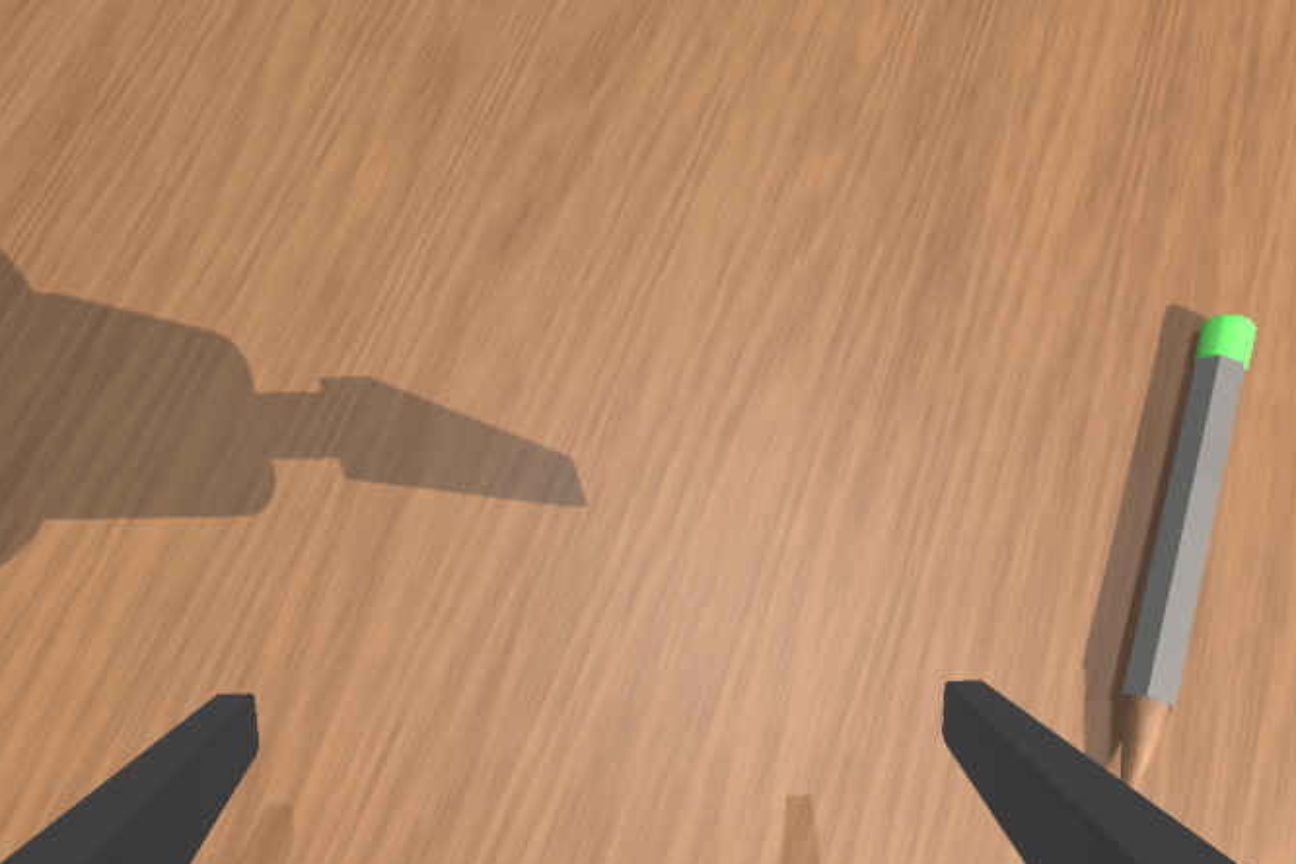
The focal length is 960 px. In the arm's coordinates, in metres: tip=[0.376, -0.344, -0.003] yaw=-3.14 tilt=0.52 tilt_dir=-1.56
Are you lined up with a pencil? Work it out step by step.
Pencil: at (1182, 541)
Where the gripper would land: (601, 737)
Error right in the image: about 0.118 m
Error up in the image: about 0.036 m
Image right, in the arm's axes = (cos(yaw), sin(yaw)) = (cos(-3.14), sin(-3.14)) = (-1.000, -0.002)
Image up, in the arm's axes = (-sin(yaw), cos(yaw)) = (0.002, -1.000)
Move = error right * image right + error up * image up = 0.118 * (-1.000, -0.002) + 0.036 * (0.002, -1.000) = (-0.118, -0.036) m
Target = tip + move = (0.376, -0.344) + (-0.118, -0.036) = (0.258, -0.380) m
Distance to move = sqrt((-0.118)^2 + (-0.036)^2) = 0.123 m
Lined up (within 0.02 m)? 0.123 >= 0.02, so no
